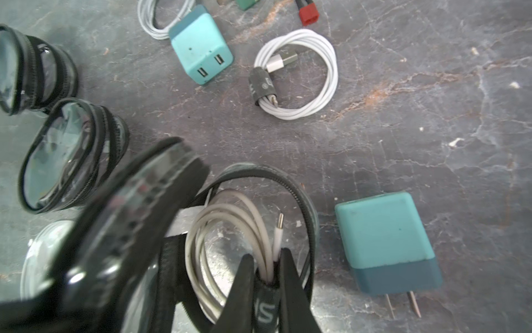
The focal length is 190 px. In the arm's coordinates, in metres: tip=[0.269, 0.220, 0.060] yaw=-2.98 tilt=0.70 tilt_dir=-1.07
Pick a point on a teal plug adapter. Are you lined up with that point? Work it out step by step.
Teal plug adapter: pixel (196, 38)
Where the gripper would land if lowered straight down: (262, 267)
Gap right in the image: about -0.061 m
Gap up in the image: about 0.154 m
Image right, in the arm's axes = (cos(yaw), sin(yaw)) = (cos(-2.98), sin(-2.98)) = (-0.987, -0.161)
Image up, in the arm's axes = (-sin(yaw), cos(yaw)) = (0.161, -0.987)
Move = gap right * image right + gap up * image up = -0.061 * (-0.987, -0.161) + 0.154 * (0.161, -0.987) = (0.085, -0.142) m
Goal = tip + move = (0.269, 0.220) + (0.085, -0.142) = (0.354, 0.078) m
Distance to move = sqrt(0.085^2 + (-0.142)^2) = 0.165 m
Lined up (within 0.02 m)? 0.165 >= 0.02, so no
